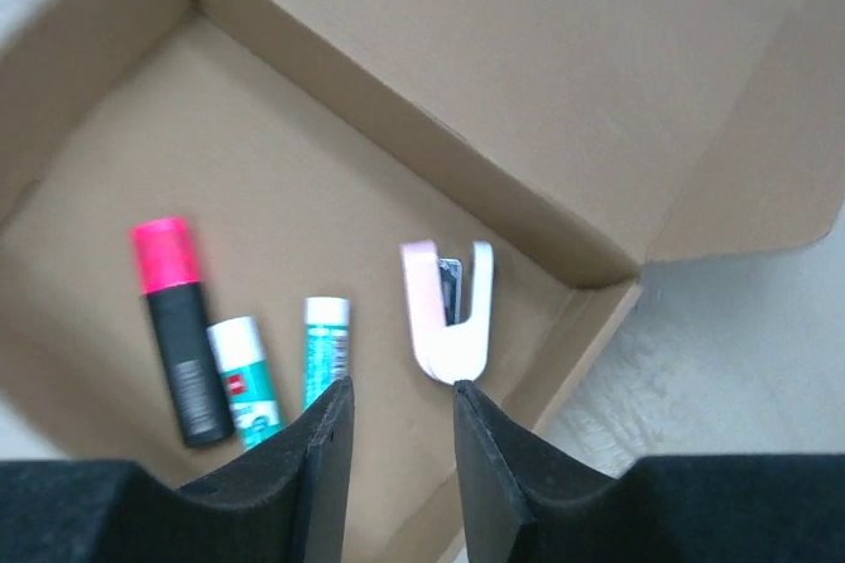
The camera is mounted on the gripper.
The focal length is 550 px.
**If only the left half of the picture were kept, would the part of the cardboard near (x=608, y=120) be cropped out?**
Yes.

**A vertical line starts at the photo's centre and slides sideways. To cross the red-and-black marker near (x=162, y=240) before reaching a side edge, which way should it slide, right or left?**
Left.

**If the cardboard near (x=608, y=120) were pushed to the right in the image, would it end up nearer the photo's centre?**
No.

